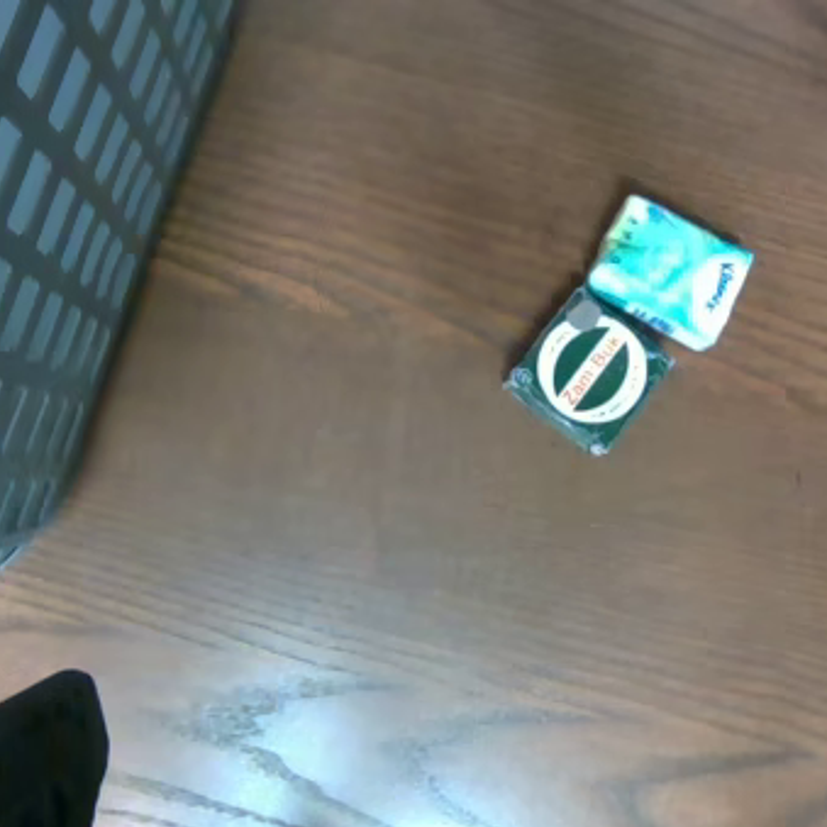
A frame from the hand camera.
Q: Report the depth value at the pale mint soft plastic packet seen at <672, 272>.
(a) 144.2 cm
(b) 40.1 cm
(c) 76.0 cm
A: (b) 40.1 cm
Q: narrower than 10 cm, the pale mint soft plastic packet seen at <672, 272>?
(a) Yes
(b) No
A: (a) Yes
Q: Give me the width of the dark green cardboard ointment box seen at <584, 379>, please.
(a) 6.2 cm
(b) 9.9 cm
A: (a) 6.2 cm
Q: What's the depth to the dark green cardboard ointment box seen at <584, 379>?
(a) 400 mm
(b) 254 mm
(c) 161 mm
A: (a) 400 mm
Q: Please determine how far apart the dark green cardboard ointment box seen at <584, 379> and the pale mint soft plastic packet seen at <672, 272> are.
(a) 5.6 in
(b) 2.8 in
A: (b) 2.8 in
